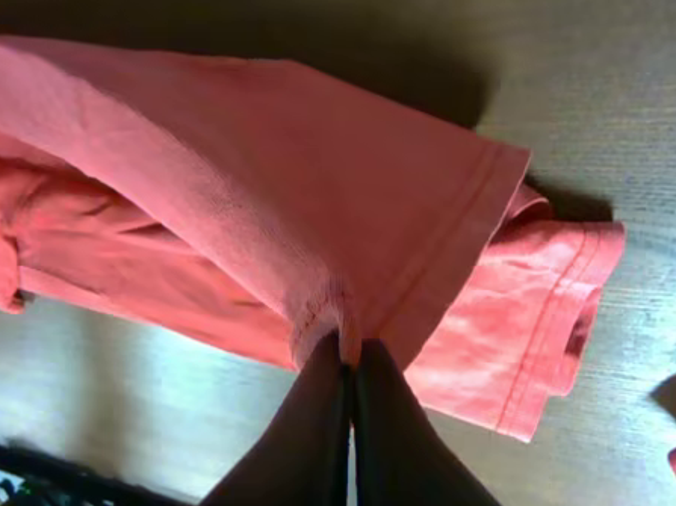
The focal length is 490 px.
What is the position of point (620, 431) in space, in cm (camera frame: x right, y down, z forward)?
(16.7, 10.5, 28.5)

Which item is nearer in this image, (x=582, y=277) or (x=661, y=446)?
(x=582, y=277)

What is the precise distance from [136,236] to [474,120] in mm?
253

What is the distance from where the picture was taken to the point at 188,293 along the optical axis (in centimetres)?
36.9

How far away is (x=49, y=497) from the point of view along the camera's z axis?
0.60 meters

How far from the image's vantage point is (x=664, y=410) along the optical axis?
26.8cm

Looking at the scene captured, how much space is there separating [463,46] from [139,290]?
0.962 feet

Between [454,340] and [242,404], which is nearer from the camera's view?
[454,340]

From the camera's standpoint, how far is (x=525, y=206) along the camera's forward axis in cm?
24.2

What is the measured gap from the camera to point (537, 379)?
10.81 inches

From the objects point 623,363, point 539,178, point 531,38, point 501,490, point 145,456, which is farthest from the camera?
point 145,456

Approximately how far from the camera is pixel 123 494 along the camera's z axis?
56.9 cm

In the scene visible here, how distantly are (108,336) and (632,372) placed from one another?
16.45 inches

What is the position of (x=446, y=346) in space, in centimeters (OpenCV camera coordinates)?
(6.5, 5.5, 29.0)

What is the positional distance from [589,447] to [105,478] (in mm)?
533

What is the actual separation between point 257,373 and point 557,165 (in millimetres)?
270

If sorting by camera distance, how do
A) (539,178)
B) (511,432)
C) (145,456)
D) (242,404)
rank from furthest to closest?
(145,456), (242,404), (511,432), (539,178)

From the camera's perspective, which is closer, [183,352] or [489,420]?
[489,420]

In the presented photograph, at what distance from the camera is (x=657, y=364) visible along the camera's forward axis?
0.850 ft

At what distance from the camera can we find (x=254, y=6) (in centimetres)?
26.5

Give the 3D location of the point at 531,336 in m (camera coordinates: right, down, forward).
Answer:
(0.107, 0.046, 0.268)

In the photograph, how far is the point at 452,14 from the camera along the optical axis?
0.748 feet

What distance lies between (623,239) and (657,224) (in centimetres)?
1.8
